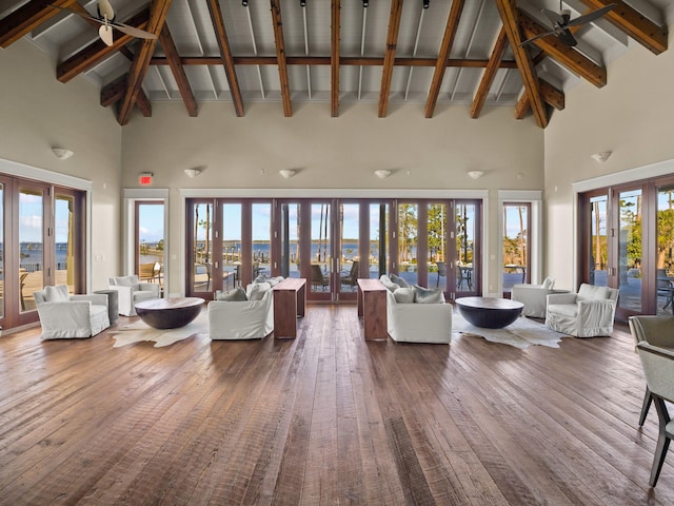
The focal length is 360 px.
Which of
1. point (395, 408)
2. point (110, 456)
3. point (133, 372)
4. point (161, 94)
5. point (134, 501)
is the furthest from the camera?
point (161, 94)

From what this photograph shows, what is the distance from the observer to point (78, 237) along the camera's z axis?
710cm

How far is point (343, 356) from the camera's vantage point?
14.4ft

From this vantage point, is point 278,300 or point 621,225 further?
point 621,225

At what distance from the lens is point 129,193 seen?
321 inches

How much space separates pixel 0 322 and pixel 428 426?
252 inches

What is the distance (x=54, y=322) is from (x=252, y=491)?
4.77 meters

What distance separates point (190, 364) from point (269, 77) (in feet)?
20.7

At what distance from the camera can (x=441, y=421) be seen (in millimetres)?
2793

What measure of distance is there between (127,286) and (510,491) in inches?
285

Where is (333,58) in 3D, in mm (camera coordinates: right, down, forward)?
(-69, -3629, 6695)

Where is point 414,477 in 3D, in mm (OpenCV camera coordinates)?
(458, 1324, 2121)

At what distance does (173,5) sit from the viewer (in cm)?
628

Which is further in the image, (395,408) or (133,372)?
(133,372)

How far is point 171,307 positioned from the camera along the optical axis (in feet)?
18.0

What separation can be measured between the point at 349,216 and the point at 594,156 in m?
4.86

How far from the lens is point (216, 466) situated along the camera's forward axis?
2217 millimetres

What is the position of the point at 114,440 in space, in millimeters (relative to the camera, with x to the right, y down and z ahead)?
(-1557, 1307, 2506)

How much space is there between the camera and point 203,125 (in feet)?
26.9

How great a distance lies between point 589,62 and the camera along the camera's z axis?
20.8ft

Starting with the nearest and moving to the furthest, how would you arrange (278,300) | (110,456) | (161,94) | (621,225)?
(110,456) → (278,300) → (621,225) → (161,94)

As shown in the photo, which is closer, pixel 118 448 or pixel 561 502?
pixel 561 502

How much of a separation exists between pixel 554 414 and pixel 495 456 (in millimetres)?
930
